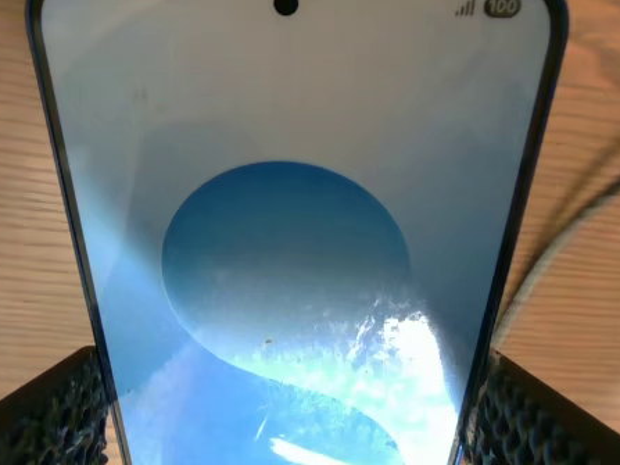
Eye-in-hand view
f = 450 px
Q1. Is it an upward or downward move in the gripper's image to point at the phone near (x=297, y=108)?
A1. up

